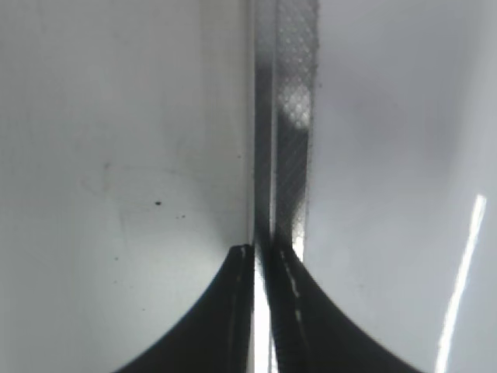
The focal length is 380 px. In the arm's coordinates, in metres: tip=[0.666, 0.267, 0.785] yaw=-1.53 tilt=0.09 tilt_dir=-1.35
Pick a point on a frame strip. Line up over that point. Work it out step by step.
Frame strip: pixel (286, 116)
Where the gripper would land: (253, 261)
Gap right in the picture: about 0.009 m
Gap up in the picture: about 0.049 m
Picture right, in the arm's axes = (cos(yaw), sin(yaw)) = (cos(-1.53), sin(-1.53)) = (0.041, -0.999)
Picture up, in the arm's axes = (-sin(yaw), cos(yaw)) = (0.999, 0.041)
Move = gap right * picture right + gap up * picture up = 0.009 * (0.041, -0.999) + 0.049 * (0.999, 0.041) = (0.049, -0.007) m
New position = tip + move = (0.666, 0.267) + (0.049, -0.007) = (0.715, 0.260) m
Distance to move = sqrt(0.049^2 + (-0.007)^2) = 0.049 m
Lined up already (within 0.02 m)? 0.049 >= 0.02, so no
